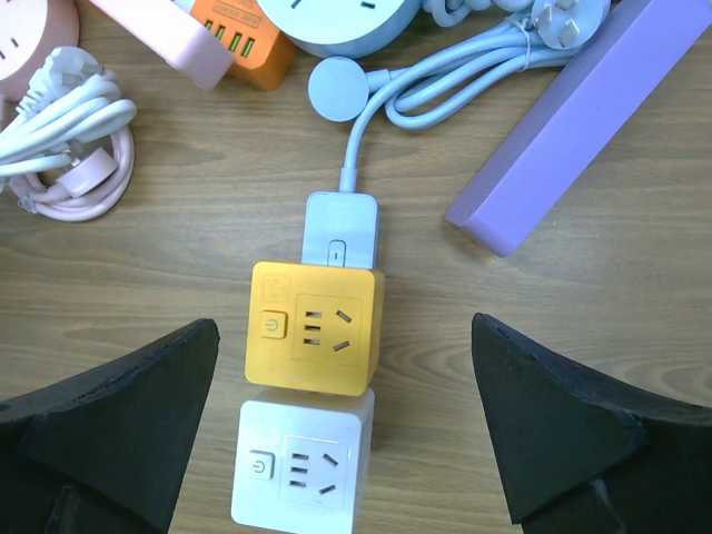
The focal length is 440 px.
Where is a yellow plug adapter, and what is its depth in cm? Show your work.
Pixel: (315, 314)
Edges: (309, 391), (319, 265)
Span in pixels = √((319 − 309)² + (391 − 265)²) = 126 px
True span ≈ 5.8 cm
Distance = focal length × true span ÷ span in pixels = 440 × 5.8 ÷ 126 = 20.3 cm
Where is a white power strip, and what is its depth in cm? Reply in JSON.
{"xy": [303, 442], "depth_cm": 20.2}
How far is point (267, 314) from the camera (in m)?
0.205
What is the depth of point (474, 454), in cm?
27.5
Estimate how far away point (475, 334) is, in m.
0.144
